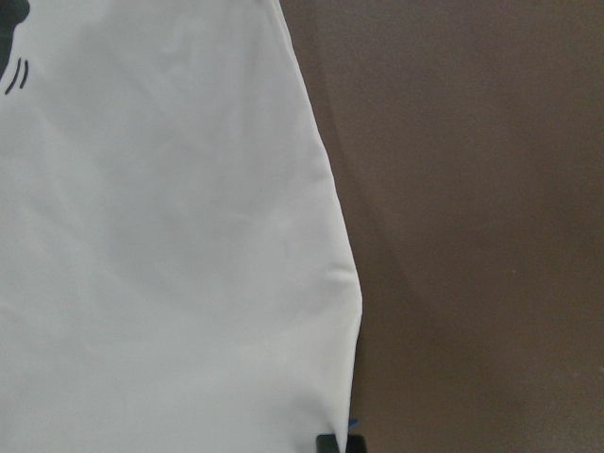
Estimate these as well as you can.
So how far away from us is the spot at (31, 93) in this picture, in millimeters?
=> About 246 mm from the camera.
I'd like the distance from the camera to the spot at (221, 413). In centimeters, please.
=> It's roughly 20 cm from the lens.
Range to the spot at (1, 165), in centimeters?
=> 25 cm or so.
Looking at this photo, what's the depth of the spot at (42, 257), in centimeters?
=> 24 cm.
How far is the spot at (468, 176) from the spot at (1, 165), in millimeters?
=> 254 mm
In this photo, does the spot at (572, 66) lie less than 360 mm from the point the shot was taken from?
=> yes
